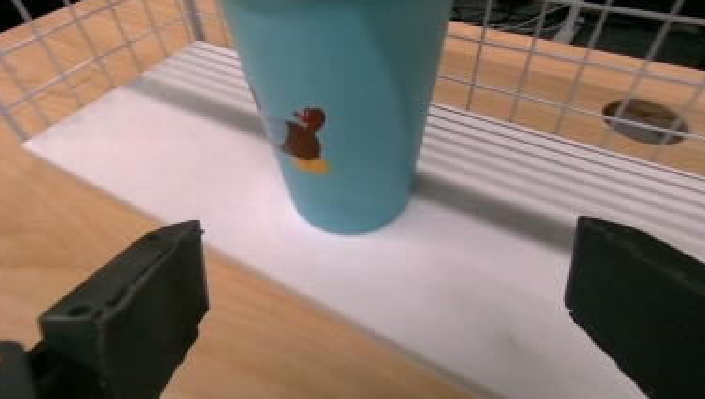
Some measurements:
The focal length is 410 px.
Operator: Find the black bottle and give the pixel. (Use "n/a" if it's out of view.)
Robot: n/a
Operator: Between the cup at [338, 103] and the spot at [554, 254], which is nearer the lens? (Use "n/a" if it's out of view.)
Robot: cup at [338, 103]
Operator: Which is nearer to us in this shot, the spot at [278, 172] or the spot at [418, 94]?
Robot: spot at [418, 94]
